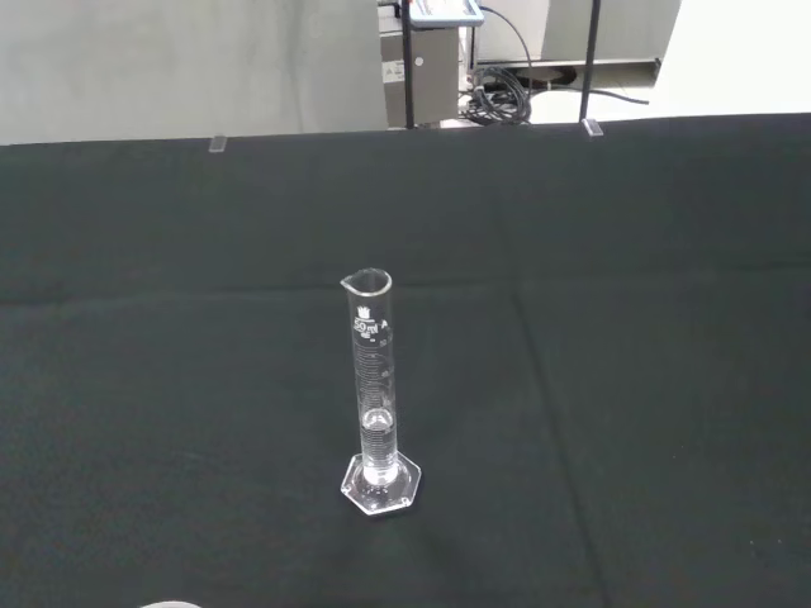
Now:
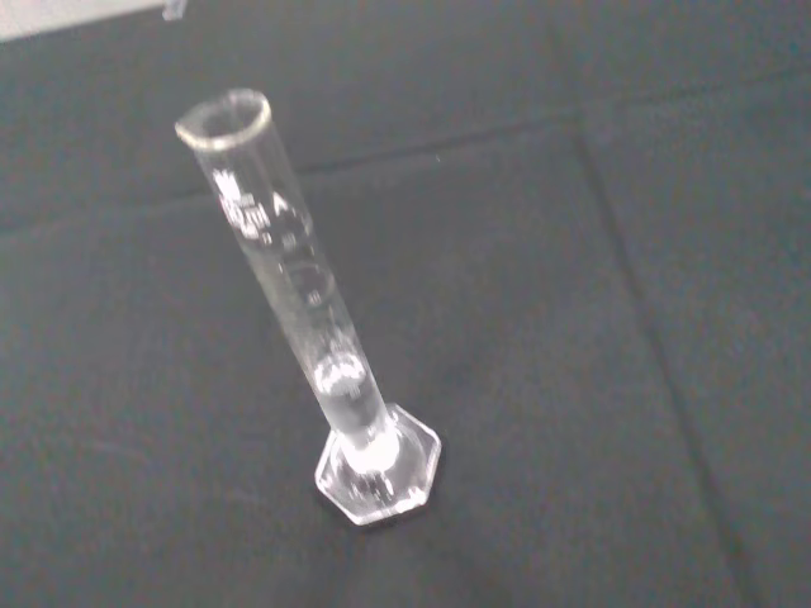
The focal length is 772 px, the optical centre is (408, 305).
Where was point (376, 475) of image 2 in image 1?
[381, 488]
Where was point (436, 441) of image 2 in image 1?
[419, 471]
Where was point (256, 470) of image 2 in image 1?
[300, 478]
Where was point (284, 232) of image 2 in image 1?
[382, 338]
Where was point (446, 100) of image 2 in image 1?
[426, 249]
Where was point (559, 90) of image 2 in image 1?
[503, 255]
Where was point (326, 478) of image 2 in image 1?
[347, 486]
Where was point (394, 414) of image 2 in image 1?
[392, 452]
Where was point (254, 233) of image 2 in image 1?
[367, 336]
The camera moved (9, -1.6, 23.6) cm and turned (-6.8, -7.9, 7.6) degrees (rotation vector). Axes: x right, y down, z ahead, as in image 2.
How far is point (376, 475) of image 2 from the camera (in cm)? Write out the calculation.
Match in image 1: (381, 488)
Lens distortion: small
With the camera's turn undone = (381, 488) rotated by (6.8, 7.9, -7.6) degrees = (505, 389)
Shift in x = 505 - 376 = 129 px
Pixels from centre = 505 - 408 = 97 px
Depth = (focal length * move right - pixels from centre * move ahead) / shift = (772 * 9 - 97 * 23.6) / 129 = (6948 - 2289.2) / 129 = 4658.8 / 129 = 36.1 cm
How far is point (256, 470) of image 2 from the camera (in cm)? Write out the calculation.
Match in image 1: (300, 478)
Lens distortion: small
With the camera's turn undone = (300, 478) rotated by (6.8, 7.9, -7.6) degrees = (425, 388)
Shift in x = 425 - 256 = 169 px
Pixels from centre = 425 - 408 = 17 px
Depth = (focal length * move right - pixels from centre * move ahead) / shift = (772 * 9 - 17 * 23.6) / 169 = (6948 - 401.2) / 169 = 6546.8 / 169 = 38.7 cm
